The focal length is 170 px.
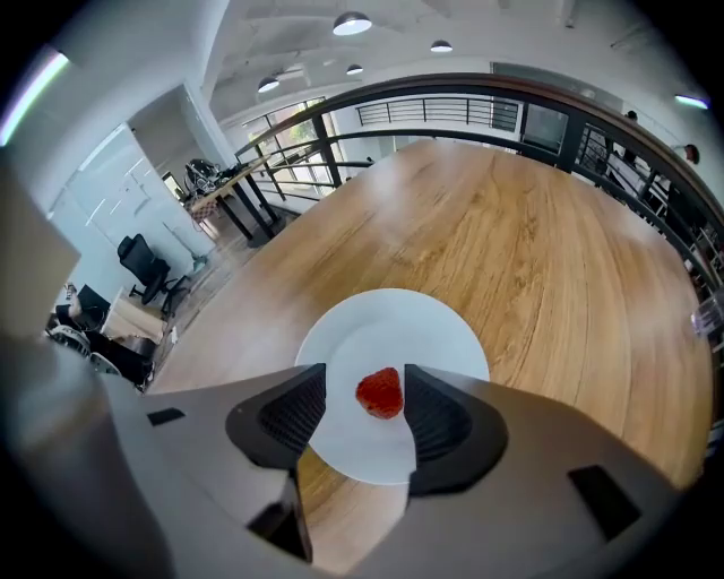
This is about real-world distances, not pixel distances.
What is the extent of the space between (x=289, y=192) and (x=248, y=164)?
665 millimetres

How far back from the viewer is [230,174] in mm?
1187

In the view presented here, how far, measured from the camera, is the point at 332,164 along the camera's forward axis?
102.7 centimetres

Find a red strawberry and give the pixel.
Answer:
[380, 392]

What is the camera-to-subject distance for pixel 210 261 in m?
2.00

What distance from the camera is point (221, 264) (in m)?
1.86

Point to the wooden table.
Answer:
[532, 260]

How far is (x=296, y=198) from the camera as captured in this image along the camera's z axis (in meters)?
1.87

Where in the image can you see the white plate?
(390, 328)

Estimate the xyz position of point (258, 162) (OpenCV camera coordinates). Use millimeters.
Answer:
(-934, -1153, 1183)

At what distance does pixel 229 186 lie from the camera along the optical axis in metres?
1.05

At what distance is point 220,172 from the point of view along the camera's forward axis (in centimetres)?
113.9

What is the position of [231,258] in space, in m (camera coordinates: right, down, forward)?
(-1.663, -0.413, 1.844)

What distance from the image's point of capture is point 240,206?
2587 mm

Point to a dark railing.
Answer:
[509, 107]
